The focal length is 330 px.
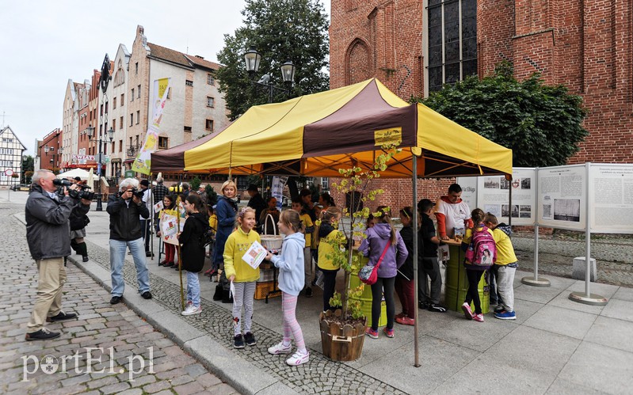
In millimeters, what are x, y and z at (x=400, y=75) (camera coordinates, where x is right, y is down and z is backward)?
(4340, -6305, -17143)

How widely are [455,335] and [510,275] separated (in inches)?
52.5

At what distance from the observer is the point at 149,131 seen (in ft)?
21.3

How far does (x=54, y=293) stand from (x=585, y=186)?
27.4ft

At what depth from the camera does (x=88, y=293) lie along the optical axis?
19.9 feet

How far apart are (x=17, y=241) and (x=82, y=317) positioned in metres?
9.87

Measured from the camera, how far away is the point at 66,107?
68.1 m

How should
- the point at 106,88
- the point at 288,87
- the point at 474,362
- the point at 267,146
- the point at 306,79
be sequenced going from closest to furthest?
the point at 474,362 < the point at 267,146 < the point at 288,87 < the point at 306,79 < the point at 106,88

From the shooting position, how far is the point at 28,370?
3.44m

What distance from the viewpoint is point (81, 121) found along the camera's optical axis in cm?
5775

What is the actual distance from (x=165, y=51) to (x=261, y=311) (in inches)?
1694

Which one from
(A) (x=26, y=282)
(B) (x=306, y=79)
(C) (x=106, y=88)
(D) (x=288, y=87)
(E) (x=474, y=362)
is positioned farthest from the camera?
(C) (x=106, y=88)

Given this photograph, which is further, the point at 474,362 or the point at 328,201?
the point at 328,201

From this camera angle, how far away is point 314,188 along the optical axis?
2331 cm

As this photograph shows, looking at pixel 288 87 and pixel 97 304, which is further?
pixel 288 87

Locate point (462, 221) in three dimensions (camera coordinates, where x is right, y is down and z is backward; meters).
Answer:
(2.44, 0.40, -5.55)

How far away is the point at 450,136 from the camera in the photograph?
3.94m

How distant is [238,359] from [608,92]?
1506 centimetres

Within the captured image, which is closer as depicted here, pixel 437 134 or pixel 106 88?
pixel 437 134

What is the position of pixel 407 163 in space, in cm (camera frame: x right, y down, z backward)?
(190, -71, -693)

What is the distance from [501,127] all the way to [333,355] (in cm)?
772

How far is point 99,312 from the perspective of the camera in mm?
5115

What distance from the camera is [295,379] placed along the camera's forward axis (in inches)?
124
